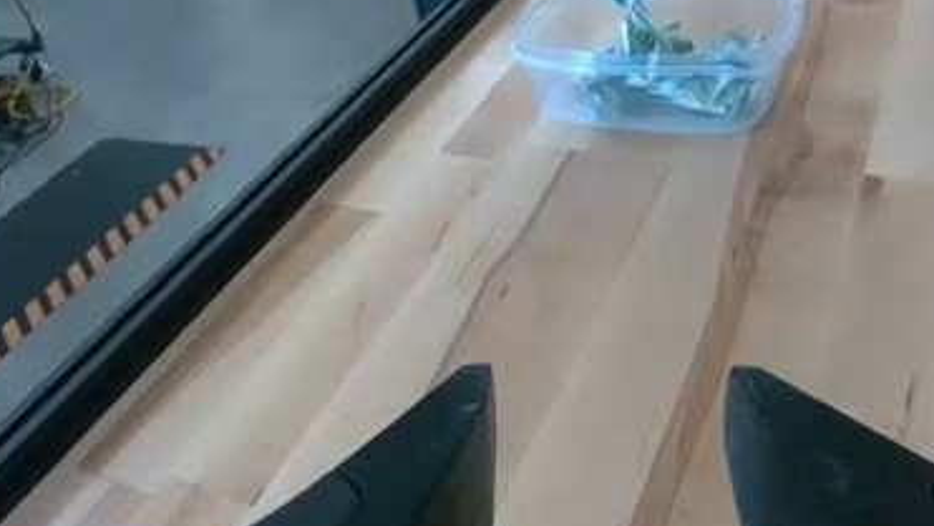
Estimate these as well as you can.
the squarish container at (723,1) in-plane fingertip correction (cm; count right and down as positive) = 9.3, -3.5
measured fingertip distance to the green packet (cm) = 31.9
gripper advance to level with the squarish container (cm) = 38.7
